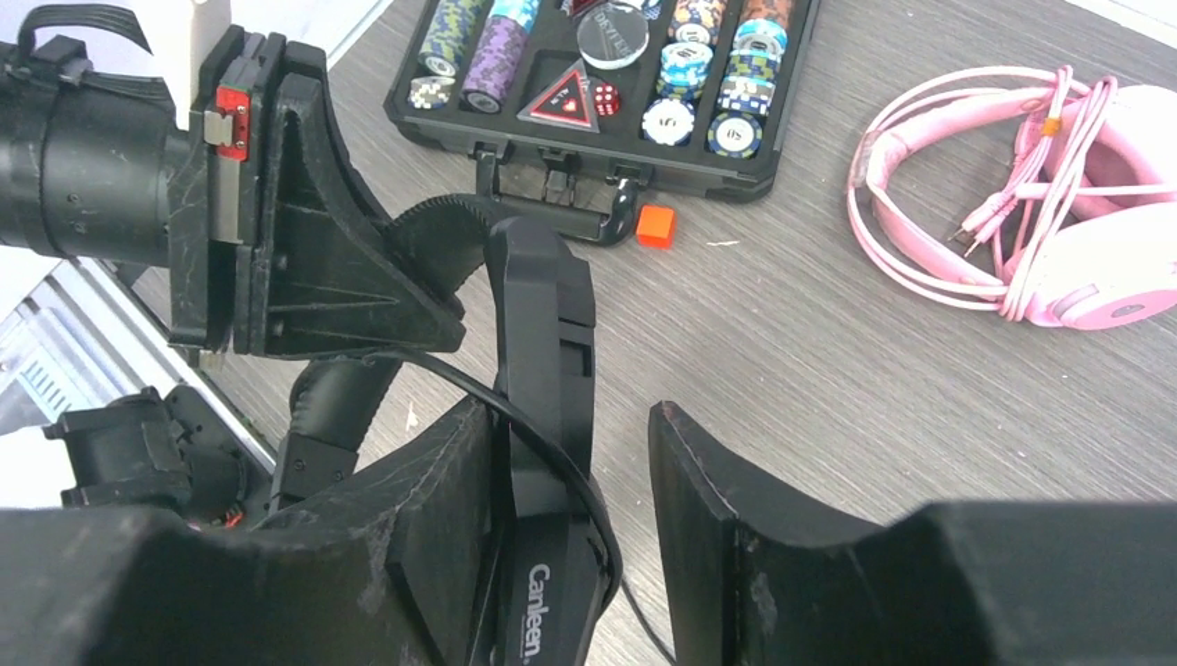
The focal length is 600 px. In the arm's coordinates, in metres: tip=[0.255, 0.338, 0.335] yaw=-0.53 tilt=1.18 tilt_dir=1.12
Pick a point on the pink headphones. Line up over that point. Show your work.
Pink headphones: pixel (1084, 276)
Going straight down, the gripper lands at: (568, 413)
Gap right in the image ~ 0.267 m
Gap up in the image ~ 0.111 m
Image right, in the arm's axes = (cos(yaw), sin(yaw)) = (cos(-0.53), sin(-0.53)) = (0.863, -0.506)
Image up, in the arm's axes = (-sin(yaw), cos(yaw)) = (0.506, 0.863)
Move = gap right * image right + gap up * image up = 0.267 * (0.863, -0.506) + 0.111 * (0.506, 0.863) = (0.287, -0.039) m
New position = tip + move = (0.255, 0.338) + (0.287, -0.039) = (0.542, 0.299) m
Distance to move = sqrt(0.287**2 + (-0.039)**2) = 0.290 m
Lined up already (within 0.02 m)? 0.290 >= 0.02, so no
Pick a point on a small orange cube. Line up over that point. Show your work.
Small orange cube: pixel (655, 218)
Going straight down, the gripper lands at: (568, 413)
Gap right in the image ~ 0.013 m
Gap up in the image ~ 0.203 m
Image right, in the arm's axes = (cos(yaw), sin(yaw)) = (cos(-0.53), sin(-0.53)) = (0.863, -0.506)
Image up, in the arm's axes = (-sin(yaw), cos(yaw)) = (0.506, 0.863)
Move = gap right * image right + gap up * image up = 0.013 * (0.863, -0.506) + 0.203 * (0.506, 0.863) = (0.114, 0.169) m
New position = tip + move = (0.255, 0.338) + (0.114, 0.169) = (0.369, 0.507) m
Distance to move = sqrt(0.114**2 + 0.169**2) = 0.204 m
Lined up already (within 0.02 m)? 0.204 >= 0.02, so no
